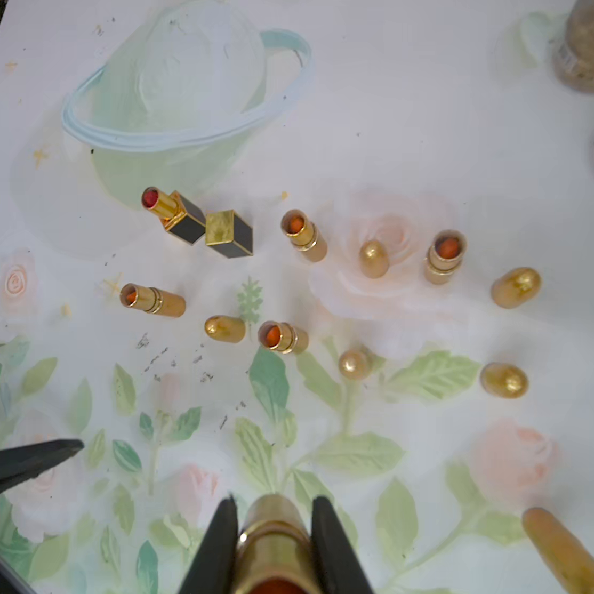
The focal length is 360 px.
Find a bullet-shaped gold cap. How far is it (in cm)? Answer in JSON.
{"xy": [578, 571], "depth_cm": 15.4}
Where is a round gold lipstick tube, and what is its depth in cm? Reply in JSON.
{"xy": [308, 241], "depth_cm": 23.5}
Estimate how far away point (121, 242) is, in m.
0.344
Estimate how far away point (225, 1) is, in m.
0.333
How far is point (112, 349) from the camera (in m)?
0.333
